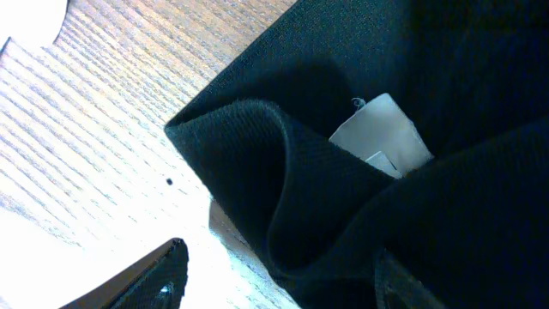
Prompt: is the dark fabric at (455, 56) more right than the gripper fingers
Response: yes

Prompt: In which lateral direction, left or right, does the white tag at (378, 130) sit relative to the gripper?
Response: right

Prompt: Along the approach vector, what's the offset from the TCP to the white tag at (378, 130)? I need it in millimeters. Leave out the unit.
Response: 14

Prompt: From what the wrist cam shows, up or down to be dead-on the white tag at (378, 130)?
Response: up

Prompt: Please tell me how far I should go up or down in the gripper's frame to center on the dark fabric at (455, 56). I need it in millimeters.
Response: up 62

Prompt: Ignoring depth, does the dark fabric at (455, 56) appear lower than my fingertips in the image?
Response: no

